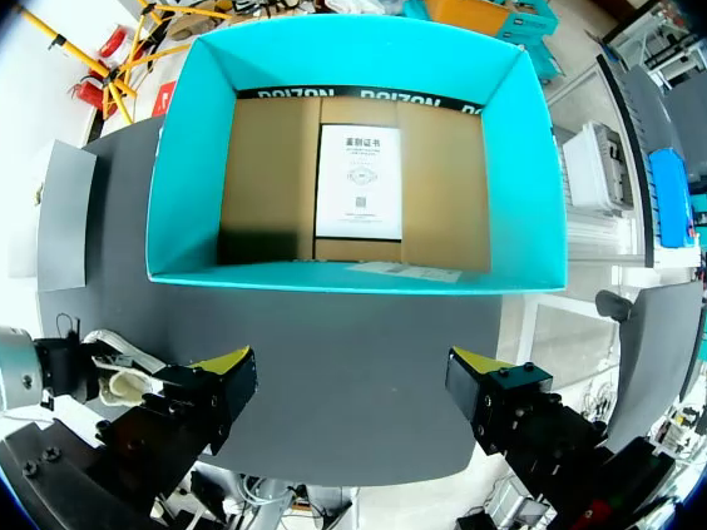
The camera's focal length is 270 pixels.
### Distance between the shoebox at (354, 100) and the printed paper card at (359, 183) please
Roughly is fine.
roughly 133 millimeters

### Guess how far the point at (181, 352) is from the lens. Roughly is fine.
roughly 351 millimeters

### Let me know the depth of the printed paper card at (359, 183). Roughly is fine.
roughly 344 millimeters

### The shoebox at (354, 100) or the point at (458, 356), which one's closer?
the point at (458, 356)

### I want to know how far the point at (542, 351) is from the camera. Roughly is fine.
roughly 480 millimeters

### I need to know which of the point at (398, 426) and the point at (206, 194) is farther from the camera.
the point at (398, 426)

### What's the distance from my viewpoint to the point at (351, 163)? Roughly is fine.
roughly 343 millimeters

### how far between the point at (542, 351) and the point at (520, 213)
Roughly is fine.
roughly 413 millimeters

